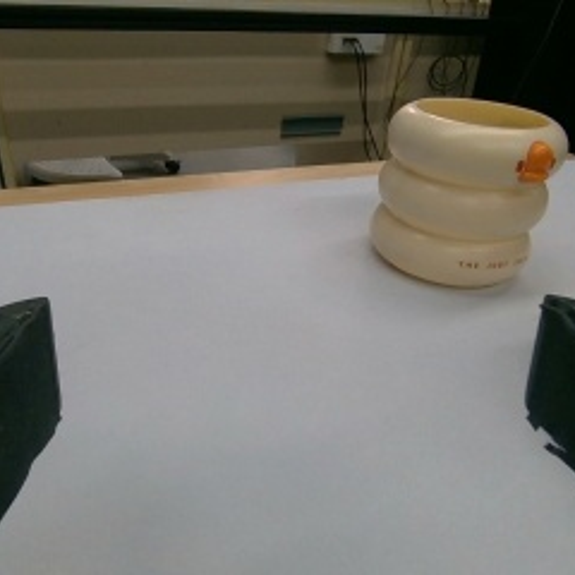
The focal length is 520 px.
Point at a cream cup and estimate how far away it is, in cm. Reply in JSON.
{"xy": [461, 212], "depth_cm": 29.8}
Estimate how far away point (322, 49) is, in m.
1.483
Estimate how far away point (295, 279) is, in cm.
32.9
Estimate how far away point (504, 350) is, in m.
0.275
